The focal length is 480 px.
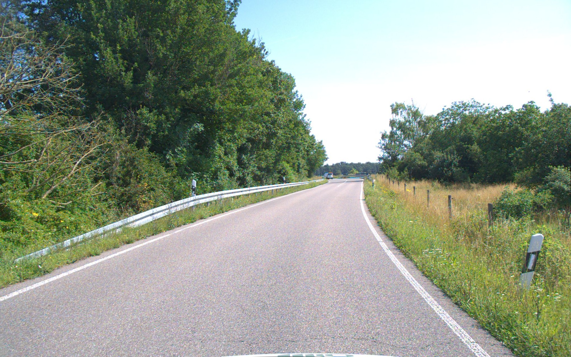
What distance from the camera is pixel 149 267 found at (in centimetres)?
783

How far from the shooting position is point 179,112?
21.0m

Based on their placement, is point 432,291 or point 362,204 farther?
point 362,204

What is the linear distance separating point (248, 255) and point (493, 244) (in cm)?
505

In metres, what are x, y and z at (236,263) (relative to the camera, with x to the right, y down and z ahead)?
(-0.92, 1.43, 8.18)

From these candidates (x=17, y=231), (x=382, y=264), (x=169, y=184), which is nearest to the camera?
(x=382, y=264)

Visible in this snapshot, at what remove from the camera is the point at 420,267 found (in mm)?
8148

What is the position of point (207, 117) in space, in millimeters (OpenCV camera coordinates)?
(-4410, -2974, 25606)

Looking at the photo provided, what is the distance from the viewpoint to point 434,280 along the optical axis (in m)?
7.18

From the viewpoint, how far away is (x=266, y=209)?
2049 cm

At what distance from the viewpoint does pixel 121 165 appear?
1860 centimetres

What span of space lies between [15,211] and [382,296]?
331 inches

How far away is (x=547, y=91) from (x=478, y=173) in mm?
32665

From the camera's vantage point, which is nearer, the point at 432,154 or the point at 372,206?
the point at 372,206

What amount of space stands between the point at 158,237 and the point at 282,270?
4844 millimetres

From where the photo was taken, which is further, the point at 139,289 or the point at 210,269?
the point at 210,269

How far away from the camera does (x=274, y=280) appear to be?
7022mm

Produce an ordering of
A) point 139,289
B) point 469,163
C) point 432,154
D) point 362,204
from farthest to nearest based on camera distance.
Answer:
1. point 432,154
2. point 469,163
3. point 362,204
4. point 139,289

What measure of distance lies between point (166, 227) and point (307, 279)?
704 cm

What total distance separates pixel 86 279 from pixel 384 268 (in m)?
4.66

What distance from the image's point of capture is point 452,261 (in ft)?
24.7

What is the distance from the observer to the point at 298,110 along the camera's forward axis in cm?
4989

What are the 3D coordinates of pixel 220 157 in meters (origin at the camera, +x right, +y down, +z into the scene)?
(-4.19, -1.02, 29.04)
